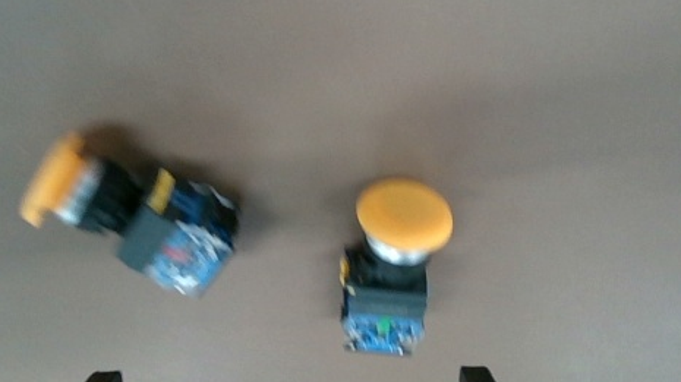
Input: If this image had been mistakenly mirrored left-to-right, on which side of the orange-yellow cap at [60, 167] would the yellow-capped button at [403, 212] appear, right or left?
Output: Left
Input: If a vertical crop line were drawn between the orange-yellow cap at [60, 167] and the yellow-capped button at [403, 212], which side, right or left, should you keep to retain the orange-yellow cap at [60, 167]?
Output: Left
